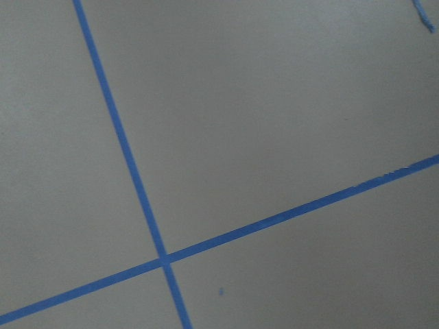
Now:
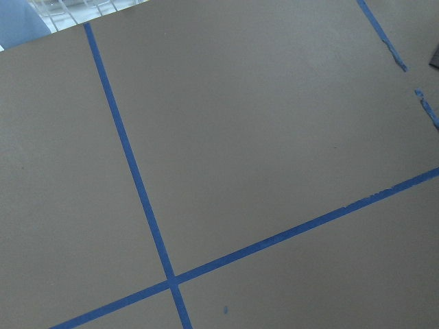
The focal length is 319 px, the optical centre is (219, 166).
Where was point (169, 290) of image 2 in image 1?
[161, 268]
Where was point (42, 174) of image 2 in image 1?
[23, 141]
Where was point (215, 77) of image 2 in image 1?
[216, 35]
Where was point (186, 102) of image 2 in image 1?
[182, 63]
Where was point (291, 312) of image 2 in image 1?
[290, 296]
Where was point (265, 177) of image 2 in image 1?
[267, 151]
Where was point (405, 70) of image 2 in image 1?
[432, 32]
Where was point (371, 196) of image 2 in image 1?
[384, 174]
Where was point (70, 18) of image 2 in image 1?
out of view
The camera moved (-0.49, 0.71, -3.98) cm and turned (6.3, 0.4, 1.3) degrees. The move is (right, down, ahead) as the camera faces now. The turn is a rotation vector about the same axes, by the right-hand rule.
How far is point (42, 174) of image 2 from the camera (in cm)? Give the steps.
Same point in image 1: (23, 141)
Lens distortion: small
With the camera's turn undone = (23, 141) rotated by (-6.3, -0.4, -1.3) degrees = (20, 181)
Shift in x = 20 − 42 = -22 px
Pixels from centre = 20 − 219 = -199 px
Depth = (focal length × move right − pixels from centre × move ahead) / shift = (319 × (-0.49) − (-199) × (-3.98)) / (-22) = (-156.31 − 792.02) / (-22) = -948.33 / (-22) = 43.1 cm
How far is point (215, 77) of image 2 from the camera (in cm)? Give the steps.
Same point in image 1: (216, 35)
Lens distortion: small
With the camera's turn undone = (216, 35) rotated by (-6.3, -0.4, -1.3) degrees = (211, 74)
Shift in x = 211 − 215 = -4 px, too small to triangulate
Depth by eye ≈ 45.7 cm
